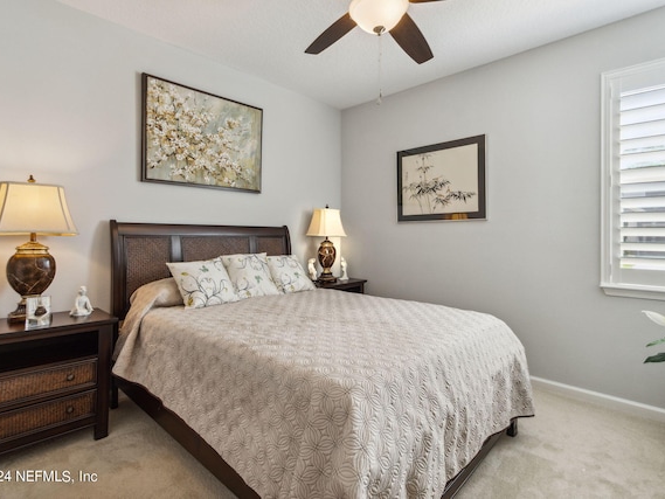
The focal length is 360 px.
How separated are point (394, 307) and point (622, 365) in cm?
164

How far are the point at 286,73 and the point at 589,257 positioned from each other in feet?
9.68

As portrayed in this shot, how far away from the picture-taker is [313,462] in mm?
1129

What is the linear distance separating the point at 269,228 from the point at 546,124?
8.34ft

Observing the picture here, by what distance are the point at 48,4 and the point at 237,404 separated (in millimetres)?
2806

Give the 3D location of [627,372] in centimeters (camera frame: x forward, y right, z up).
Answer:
(241, 203, -84)

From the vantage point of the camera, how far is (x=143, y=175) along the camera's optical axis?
9.13 ft

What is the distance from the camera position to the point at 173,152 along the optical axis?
9.58 ft

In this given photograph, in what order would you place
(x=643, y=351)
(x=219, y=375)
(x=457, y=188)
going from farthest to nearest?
(x=457, y=188) → (x=643, y=351) → (x=219, y=375)

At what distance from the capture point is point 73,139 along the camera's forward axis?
250 cm

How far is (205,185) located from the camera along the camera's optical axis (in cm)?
311

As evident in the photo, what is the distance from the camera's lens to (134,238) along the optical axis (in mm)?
2689

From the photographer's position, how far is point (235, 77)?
3.31 meters

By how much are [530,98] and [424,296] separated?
1916 mm

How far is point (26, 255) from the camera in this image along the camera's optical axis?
6.95ft

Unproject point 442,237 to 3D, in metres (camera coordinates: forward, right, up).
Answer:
(3.37, 1.04, 0.11)

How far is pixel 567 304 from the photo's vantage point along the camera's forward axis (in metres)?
2.66

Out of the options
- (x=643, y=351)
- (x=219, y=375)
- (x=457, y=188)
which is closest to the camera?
(x=219, y=375)

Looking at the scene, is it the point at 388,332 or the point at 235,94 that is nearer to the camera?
the point at 388,332

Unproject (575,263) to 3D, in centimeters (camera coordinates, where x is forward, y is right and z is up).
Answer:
(261, 180, -10)

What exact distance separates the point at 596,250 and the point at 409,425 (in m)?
2.14

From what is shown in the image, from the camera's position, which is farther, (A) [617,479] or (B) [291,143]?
(B) [291,143]

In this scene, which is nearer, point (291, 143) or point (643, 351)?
point (643, 351)
